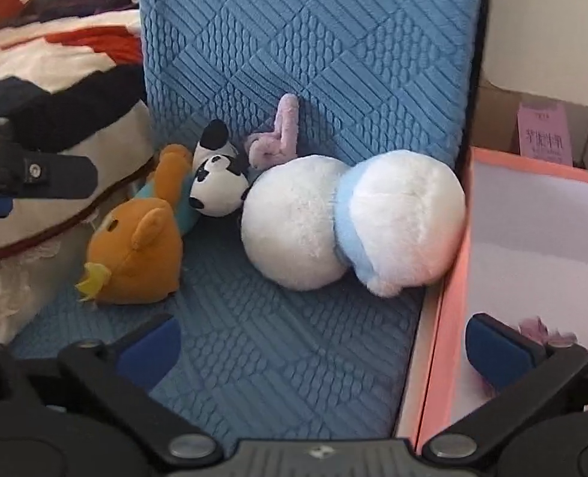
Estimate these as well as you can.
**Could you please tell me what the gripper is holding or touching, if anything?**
The gripper does not appear to be holding anything.

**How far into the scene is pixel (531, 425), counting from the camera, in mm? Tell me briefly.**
Maybe 65 mm.

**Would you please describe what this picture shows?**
A gripper with open fingers faces several plush toys resting on a blue quilted surface, with a pink-edged panel on the right and striped fabric on the left.

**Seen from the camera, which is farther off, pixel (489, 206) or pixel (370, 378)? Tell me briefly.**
Pixel (489, 206), by depth.

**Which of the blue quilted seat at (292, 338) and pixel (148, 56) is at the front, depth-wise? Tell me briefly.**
The blue quilted seat at (292, 338) is in front.

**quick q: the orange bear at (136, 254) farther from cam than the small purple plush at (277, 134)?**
No

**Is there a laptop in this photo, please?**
No, there isn't.

